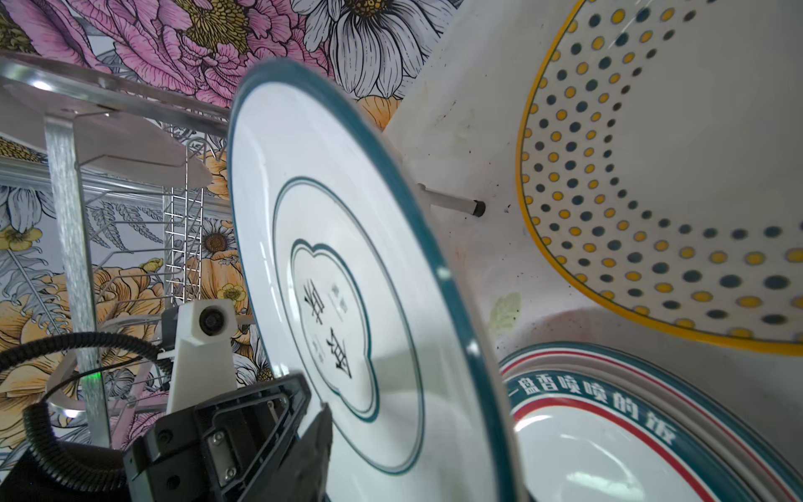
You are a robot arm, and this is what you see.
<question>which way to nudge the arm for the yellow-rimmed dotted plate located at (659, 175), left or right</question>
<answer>Right</answer>
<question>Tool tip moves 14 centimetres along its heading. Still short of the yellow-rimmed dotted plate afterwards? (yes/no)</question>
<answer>No</answer>
